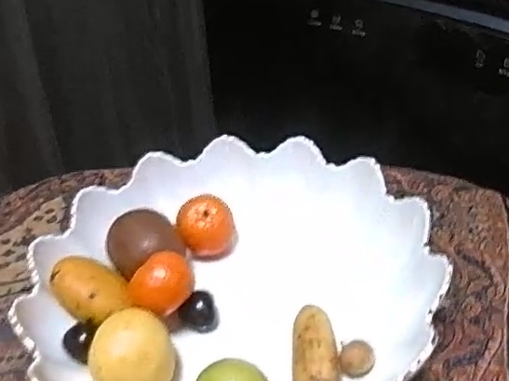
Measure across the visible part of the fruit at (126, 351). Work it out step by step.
True size ~ 5.6 cm
Opposite edges: (93, 335), (175, 375)
Size in pixels = sqrt((175 - 93)**2 + (375 - 335)**2) = 91 px
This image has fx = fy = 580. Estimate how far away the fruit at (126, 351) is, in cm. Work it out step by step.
Distance = focal length * true size / size in pixels = 580 * 5.6 / 91 = 35.7 cm
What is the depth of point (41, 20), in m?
0.535
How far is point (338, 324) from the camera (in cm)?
39.7
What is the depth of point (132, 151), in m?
0.732
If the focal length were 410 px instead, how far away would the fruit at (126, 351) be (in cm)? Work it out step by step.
Distance = focal length * true size / size in pixels = 410 * 5.6 / 91 = 25.2 cm
